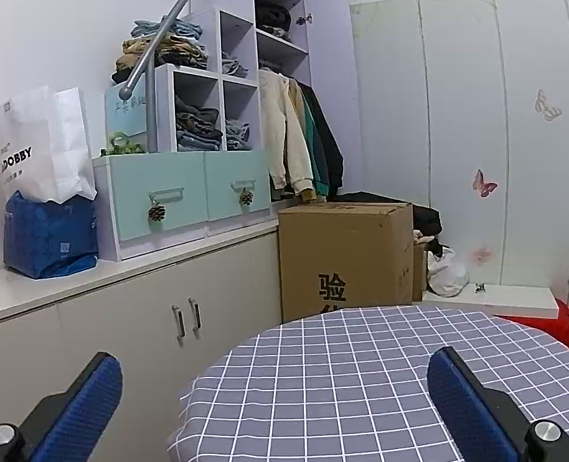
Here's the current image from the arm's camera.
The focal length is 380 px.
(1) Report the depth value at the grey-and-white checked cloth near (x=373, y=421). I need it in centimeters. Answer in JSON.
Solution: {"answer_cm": 38.9}
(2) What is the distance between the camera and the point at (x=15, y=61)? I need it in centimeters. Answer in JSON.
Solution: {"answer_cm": 95.7}
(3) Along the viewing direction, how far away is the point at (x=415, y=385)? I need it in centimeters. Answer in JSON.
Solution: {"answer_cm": 45.3}
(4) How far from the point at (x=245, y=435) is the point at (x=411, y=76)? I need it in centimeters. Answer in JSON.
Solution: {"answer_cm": 180.6}
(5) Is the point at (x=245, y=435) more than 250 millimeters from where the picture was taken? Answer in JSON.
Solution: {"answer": true}
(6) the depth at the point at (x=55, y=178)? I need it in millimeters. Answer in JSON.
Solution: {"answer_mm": 827}
